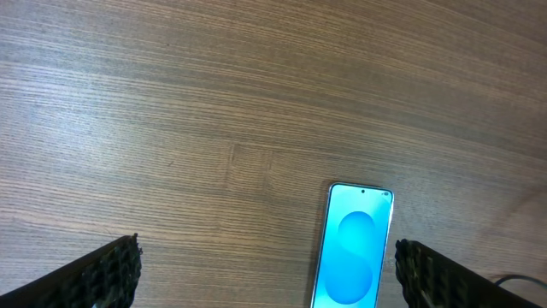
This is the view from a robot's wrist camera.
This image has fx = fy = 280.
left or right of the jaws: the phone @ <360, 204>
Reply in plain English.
The lateral correction needed for the phone @ <360, 204> is to the right.
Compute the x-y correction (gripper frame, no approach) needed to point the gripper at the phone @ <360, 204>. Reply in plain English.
To line the gripper up with the phone @ <360, 204> in its own frame, it should move 3.4 inches to the right and 3.7 inches down.
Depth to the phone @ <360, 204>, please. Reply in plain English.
The camera is separated from the phone @ <360, 204> by 10.9 inches.
